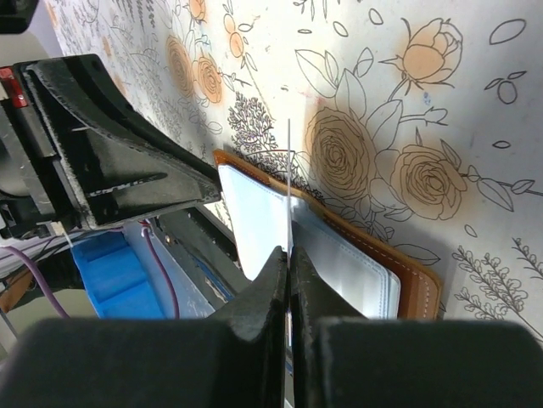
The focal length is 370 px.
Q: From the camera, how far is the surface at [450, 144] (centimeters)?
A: 10.6 centimeters
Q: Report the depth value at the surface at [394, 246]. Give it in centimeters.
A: 14.2 centimeters
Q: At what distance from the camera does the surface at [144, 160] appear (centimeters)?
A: 22.9 centimeters
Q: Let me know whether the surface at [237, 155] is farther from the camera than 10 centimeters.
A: yes
